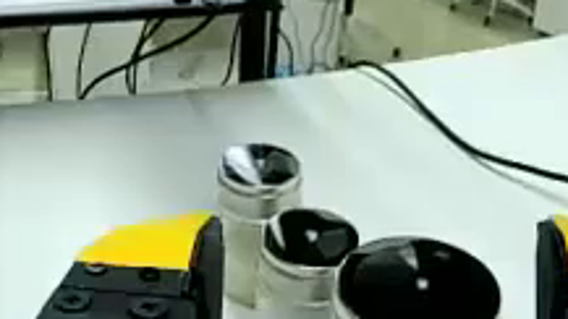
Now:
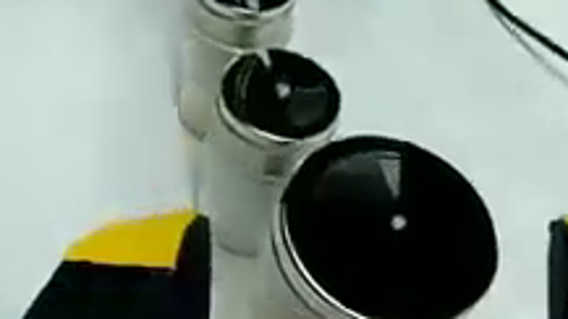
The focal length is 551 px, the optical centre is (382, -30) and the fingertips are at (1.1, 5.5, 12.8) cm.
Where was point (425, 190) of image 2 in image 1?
[438, 261]
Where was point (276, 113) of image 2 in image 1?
[310, 252]
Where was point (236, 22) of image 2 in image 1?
[258, 197]
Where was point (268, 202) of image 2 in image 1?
[324, 316]
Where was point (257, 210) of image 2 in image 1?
out of view
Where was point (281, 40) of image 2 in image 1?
[296, 205]
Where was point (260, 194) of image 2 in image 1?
out of view
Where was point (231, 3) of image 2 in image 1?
[250, 184]
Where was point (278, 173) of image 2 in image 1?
[324, 298]
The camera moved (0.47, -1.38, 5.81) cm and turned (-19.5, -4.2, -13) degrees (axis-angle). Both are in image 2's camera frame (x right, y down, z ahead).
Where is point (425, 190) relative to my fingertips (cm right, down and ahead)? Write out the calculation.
Same point in image 1: (438, 261)
Lens distortion: too large to triangulate
Depth ≈ 12.0 cm
Right of the camera ≈ 1.0 cm
Down from the camera ≈ 5.1 cm
Offset = (right, down, depth) − fingertips = (1.0, 5.1, 12.0) − (1.1, 5.5, 12.8) = (-0.1, -0.4, -0.8) cm
Between the fingers? yes
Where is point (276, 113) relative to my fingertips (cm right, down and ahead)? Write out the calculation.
Same point in image 1: (310, 252)
Lens distortion: too large to triangulate
Depth ≈ 17.8 cm
Right of the camera ≈ -3.6 cm
Down from the camera ≈ 4.8 cm
Offset = (right, down, depth) − fingertips = (-3.6, 4.8, 17.8) − (1.1, 5.5, 12.8) = (-4.7, -0.7, 5.0) cm
Between the fingers? no
